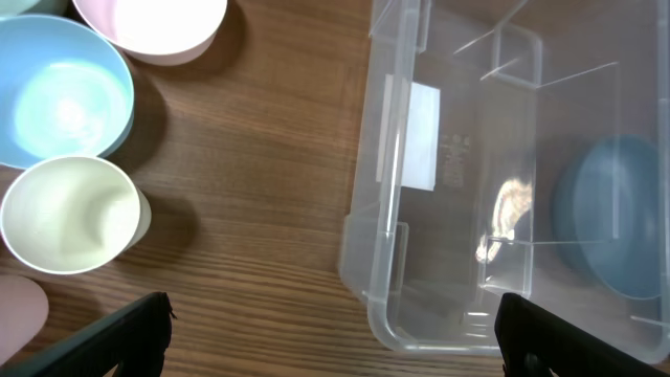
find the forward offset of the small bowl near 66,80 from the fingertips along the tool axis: Roughly 23.5cm ahead of the tips.
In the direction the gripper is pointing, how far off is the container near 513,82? 37.9cm.
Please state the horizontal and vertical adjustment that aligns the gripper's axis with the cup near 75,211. Shift 21.1cm left and 6.4cm down.
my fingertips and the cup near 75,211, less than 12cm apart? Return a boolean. False
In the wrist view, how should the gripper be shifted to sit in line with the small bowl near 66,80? Translate 23.6cm left and 2.9cm up.
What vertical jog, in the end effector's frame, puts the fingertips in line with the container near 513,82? Roughly 0.5cm up.
